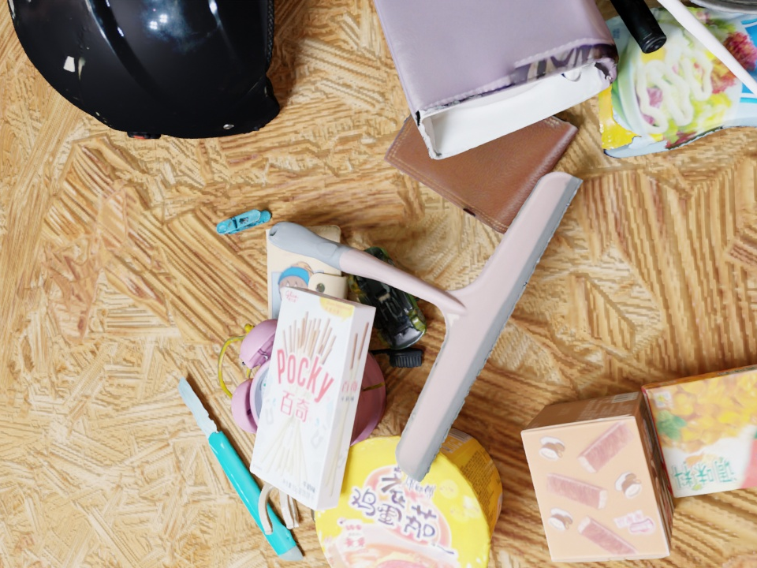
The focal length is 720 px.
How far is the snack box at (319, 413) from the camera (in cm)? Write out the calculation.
Edges: (331, 297), (293, 498)
Real span ≈ 15.9 cm
Span in the image = √((331 − 293)² + (498 − 297)²) = 205 px
Distance from the camera = focal length × real span / span in the image = 720 × 15.9 / 205 = 55.8 cm
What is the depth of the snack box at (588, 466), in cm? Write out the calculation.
Edges: (580, 400), (619, 560)
Real span ≈ 11.9 cm
Span in the image = √((619 − 580)² + (560 − 400)²) = 165 px
Distance from the camera = focal length × real span / span in the image = 720 × 11.9 / 165 = 51.9 cm
